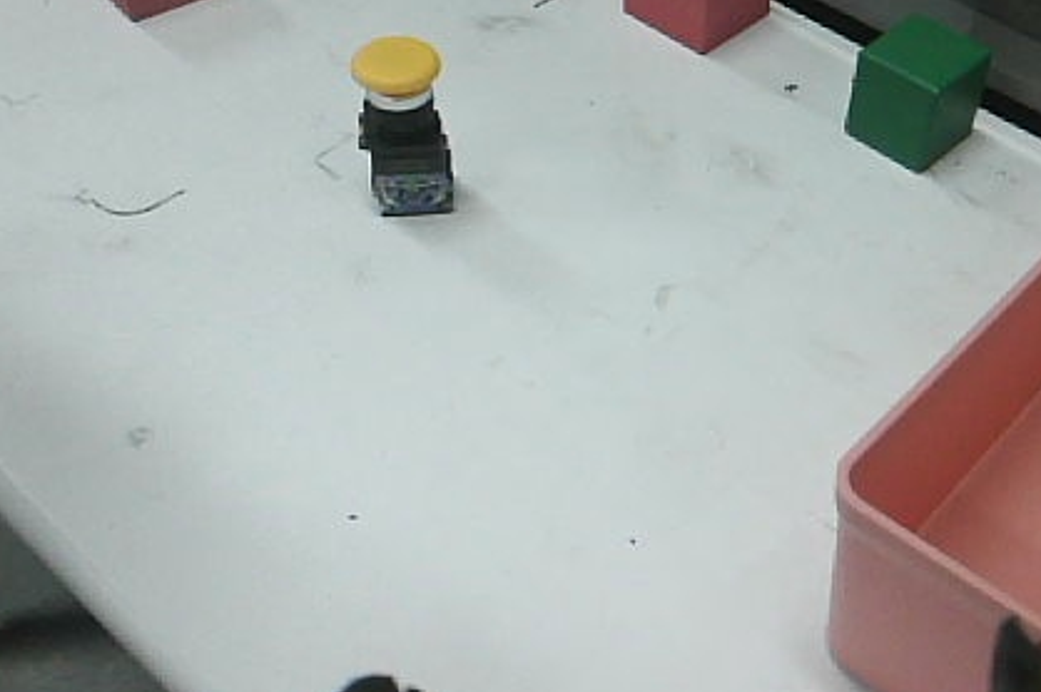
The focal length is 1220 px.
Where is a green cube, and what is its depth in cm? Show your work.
Location: (920, 75)
Edges: (884, 152), (948, 25)
Size in pixels = √((948 - 884)² + (152 - 25)²) = 142 px
True size ≈ 6.8 cm
Distance = focal length × true size / size in pixels = 1220 × 6.8 / 142 = 58.4 cm
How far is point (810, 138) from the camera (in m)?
0.63
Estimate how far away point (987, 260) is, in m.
0.58
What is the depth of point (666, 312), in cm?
54.9
